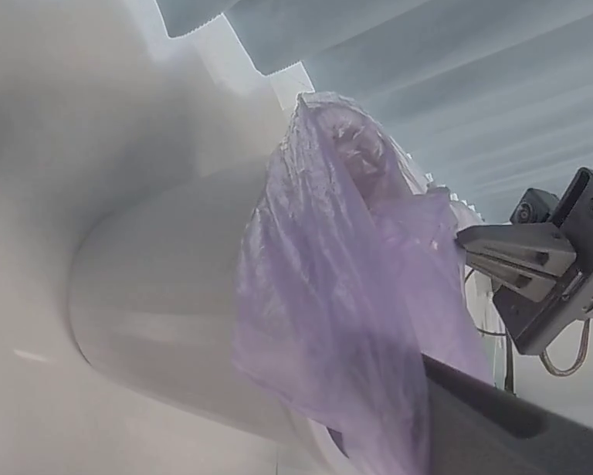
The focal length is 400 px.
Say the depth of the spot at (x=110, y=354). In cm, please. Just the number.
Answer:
29.0
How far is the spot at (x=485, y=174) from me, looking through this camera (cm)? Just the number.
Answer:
137.2
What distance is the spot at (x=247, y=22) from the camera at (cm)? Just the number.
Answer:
52.2
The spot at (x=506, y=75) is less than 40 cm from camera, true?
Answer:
no
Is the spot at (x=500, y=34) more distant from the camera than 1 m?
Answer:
no
